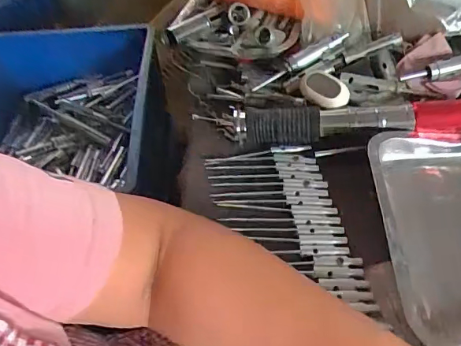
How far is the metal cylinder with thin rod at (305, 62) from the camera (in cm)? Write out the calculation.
Edge pixels: (250, 88), (349, 35)
Physical span ~ 14.5 cm
Apparent span = sqrt((349 - 250)**2 + (88 - 35)**2) = 112 px
Focal length ~ 440 px
Depth = focal length * physical span / apparent span = 440 * 14.5 / 112 = 57.0 cm
